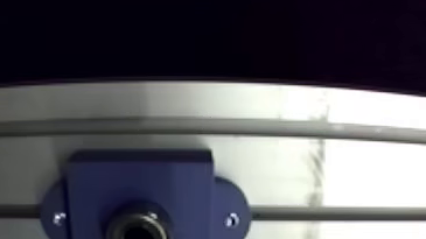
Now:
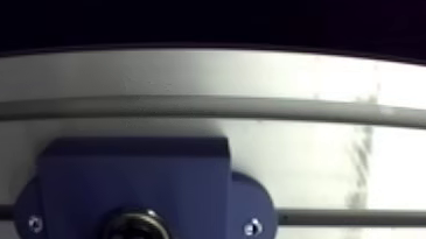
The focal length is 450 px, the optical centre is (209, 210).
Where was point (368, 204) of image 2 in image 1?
[324, 202]
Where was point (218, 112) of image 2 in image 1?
[204, 130]
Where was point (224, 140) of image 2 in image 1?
[209, 152]
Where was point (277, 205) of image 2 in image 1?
[250, 203]
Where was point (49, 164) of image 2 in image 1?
[73, 169]
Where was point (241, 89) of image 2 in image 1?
[221, 112]
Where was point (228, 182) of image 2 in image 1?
[211, 184]
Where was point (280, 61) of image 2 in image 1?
[251, 90]
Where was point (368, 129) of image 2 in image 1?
[321, 142]
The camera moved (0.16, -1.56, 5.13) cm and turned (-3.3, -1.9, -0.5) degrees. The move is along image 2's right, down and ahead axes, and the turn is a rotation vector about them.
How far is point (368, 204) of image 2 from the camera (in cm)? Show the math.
In image 1: (324, 202)
Lens distortion: too large to triangulate
Depth: about 19.8 cm
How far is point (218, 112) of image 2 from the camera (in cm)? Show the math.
In image 1: (204, 130)
Lens distortion: small
Without the rotation = (204, 130) rotated by (3.3, 1.9, 0.5) degrees = (220, 103)
Shift in y = 103 - 112 = -9 px, too small to triangulate
Depth: about 18.4 cm
